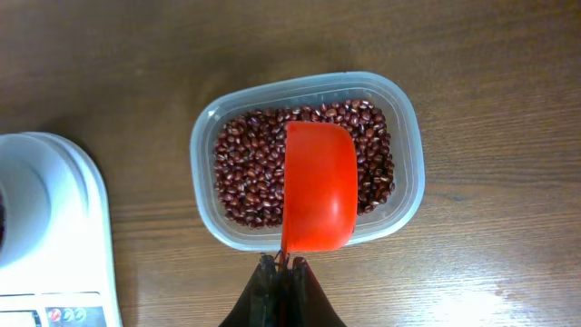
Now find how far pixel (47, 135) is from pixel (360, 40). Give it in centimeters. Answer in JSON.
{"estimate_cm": 32.1}
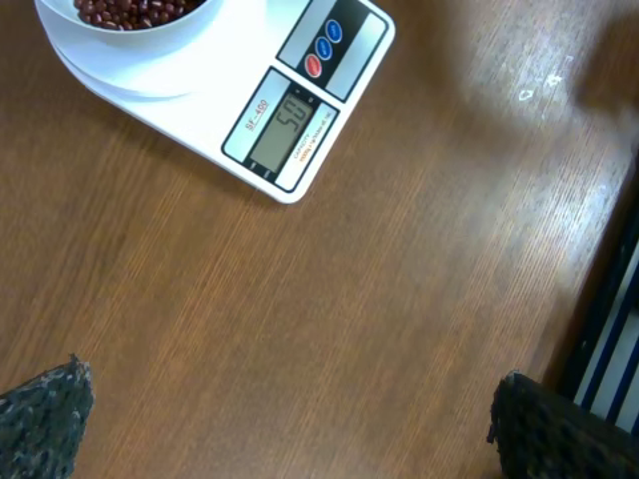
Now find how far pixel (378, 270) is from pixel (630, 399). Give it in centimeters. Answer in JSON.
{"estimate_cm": 19.6}
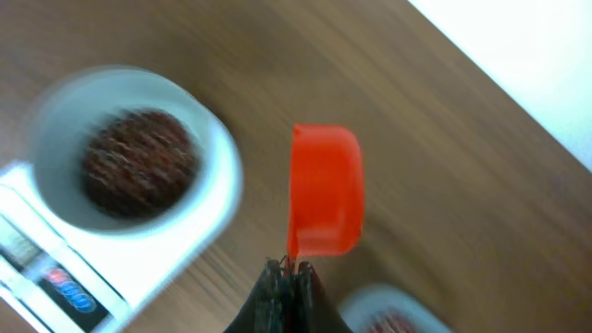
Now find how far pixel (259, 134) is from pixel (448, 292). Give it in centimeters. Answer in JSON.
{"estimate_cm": 26.9}
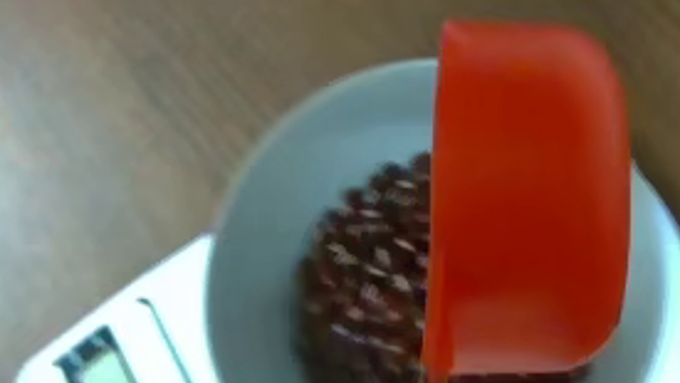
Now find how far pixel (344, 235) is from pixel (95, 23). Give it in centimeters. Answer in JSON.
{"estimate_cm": 17.9}
